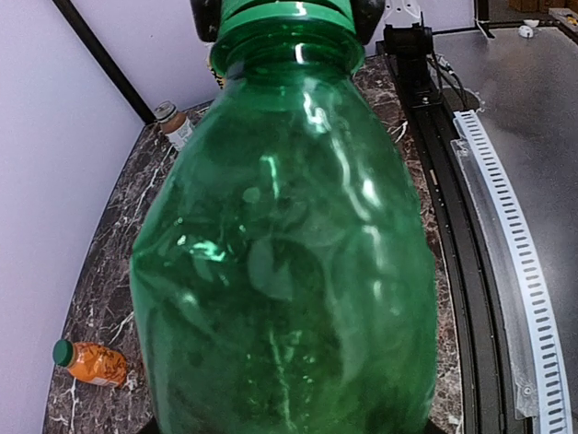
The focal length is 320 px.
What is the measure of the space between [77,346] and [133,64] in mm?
784

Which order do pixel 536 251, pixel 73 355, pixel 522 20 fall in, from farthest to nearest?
pixel 522 20
pixel 73 355
pixel 536 251

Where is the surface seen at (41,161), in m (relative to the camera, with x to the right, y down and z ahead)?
(-0.557, -0.125, 0.554)

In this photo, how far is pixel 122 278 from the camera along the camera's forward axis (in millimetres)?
534

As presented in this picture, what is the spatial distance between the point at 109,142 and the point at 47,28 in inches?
14.96

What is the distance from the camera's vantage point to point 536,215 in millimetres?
339

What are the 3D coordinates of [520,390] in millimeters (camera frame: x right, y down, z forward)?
(250, 185, 240)

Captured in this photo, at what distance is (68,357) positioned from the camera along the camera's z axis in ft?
1.085

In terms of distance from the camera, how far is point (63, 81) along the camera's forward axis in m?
0.613

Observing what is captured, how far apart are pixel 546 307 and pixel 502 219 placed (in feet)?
0.430

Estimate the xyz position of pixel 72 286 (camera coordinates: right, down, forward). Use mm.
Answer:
(-492, 158, 590)

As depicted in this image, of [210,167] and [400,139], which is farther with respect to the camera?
[400,139]

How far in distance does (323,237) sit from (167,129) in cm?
53.5

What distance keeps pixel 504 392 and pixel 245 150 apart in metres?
0.367

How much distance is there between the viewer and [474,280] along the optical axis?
1.085ft

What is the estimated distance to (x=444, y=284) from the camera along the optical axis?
343mm

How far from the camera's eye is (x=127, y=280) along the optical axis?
0.528 meters

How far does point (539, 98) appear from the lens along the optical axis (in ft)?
1.428

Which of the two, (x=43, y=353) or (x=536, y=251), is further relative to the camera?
(x=43, y=353)

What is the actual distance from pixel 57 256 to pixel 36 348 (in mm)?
211

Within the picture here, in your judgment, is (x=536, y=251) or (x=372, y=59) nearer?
(x=536, y=251)

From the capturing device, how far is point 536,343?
0.260m

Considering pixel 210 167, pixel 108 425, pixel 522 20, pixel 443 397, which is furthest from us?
pixel 522 20
